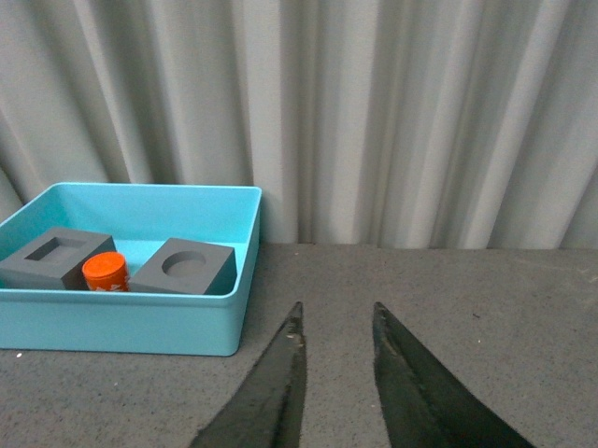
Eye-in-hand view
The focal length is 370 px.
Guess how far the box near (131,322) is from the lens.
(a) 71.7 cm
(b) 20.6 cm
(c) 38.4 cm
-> (c)
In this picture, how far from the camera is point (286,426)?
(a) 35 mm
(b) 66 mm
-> (b)
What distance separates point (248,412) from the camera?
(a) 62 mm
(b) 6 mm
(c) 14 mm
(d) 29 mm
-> (a)
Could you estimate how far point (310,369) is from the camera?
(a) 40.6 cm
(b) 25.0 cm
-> (a)
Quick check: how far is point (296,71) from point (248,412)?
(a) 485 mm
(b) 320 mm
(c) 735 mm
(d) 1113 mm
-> (a)
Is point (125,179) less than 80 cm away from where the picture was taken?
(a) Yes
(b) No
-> (a)
